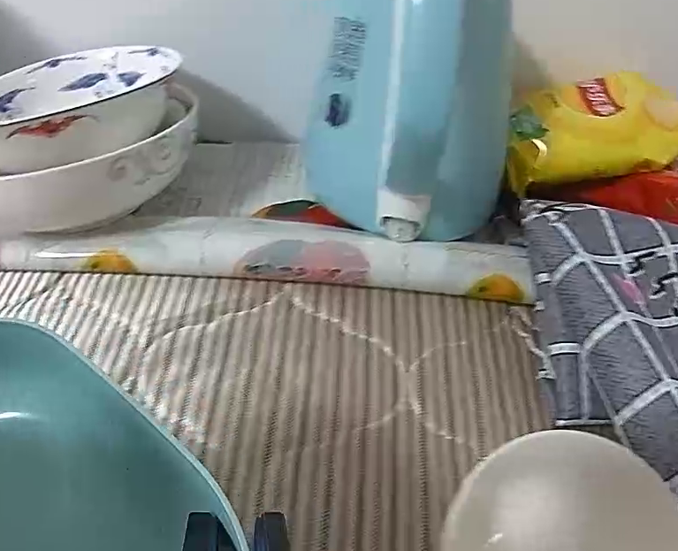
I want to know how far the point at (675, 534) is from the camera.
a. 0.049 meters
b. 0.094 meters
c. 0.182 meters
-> c
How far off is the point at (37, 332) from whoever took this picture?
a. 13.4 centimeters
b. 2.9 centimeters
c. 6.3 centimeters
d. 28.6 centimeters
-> a
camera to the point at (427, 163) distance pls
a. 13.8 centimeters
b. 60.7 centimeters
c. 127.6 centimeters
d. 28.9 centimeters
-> d
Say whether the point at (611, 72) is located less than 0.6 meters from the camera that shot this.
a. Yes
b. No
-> a
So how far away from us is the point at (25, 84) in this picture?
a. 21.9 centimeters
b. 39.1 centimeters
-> b
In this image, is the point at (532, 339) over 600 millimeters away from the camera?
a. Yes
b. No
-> b
